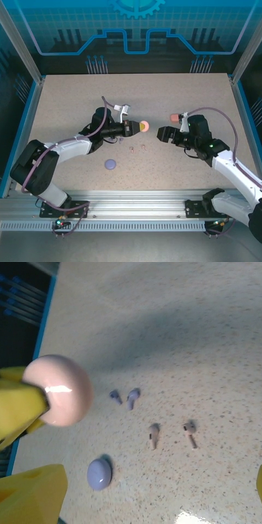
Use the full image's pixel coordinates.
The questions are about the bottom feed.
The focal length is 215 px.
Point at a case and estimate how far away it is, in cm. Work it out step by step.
Location: (56, 397)
Opposite edges: (44, 355), (76, 421)
Span in pixels = √((76 − 44)² + (421 − 355)²) = 73 px
Physical span ≈ 4.7 cm
Distance = focal length × physical span ÷ span in pixels = 215 × 4.7 ÷ 73 = 13.8 cm
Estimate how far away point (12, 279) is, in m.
0.68
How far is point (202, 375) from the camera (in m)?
0.27
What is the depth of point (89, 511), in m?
0.36
